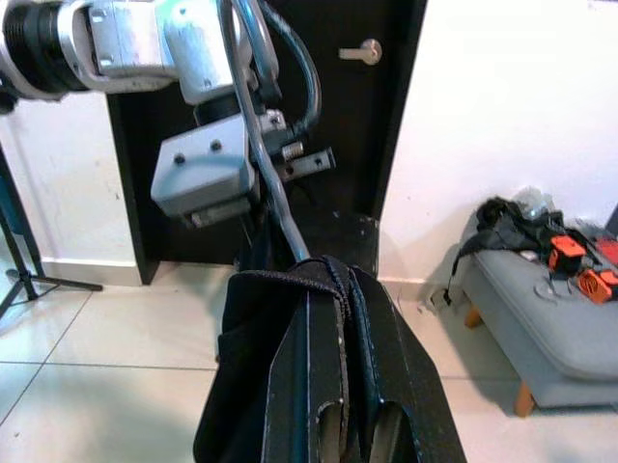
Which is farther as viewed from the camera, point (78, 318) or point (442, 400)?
point (78, 318)

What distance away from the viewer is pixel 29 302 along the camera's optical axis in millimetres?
1301

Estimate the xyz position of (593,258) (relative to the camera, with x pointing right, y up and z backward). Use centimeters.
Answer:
(80.8, -9.4, -109.1)

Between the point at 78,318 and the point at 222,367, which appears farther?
the point at 78,318

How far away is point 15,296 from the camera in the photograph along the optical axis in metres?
1.267

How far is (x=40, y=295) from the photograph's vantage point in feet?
4.351

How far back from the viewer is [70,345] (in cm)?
116.2

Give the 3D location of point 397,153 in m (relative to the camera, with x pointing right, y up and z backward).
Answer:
(0.271, 0.216, -1.172)

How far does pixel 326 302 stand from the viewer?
0.081 m

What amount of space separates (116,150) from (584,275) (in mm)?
1310

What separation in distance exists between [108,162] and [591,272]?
1344 millimetres

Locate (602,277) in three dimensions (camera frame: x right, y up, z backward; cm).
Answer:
(73.9, -13.0, -96.9)

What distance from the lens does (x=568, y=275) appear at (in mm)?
1026

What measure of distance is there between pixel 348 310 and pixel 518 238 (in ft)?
3.949

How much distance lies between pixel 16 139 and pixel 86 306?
1.832 ft

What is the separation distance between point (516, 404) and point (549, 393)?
0.527 feet

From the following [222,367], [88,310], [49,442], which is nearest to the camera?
[222,367]

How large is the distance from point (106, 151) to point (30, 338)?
615mm

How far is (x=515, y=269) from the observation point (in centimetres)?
106.7

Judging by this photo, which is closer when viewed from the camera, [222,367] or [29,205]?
[222,367]

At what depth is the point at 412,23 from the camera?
97.7cm

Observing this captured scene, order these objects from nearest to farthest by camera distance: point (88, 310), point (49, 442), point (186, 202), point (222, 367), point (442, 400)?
point (442, 400) < point (222, 367) < point (186, 202) < point (49, 442) < point (88, 310)

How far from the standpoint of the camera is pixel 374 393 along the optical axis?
2.56 inches
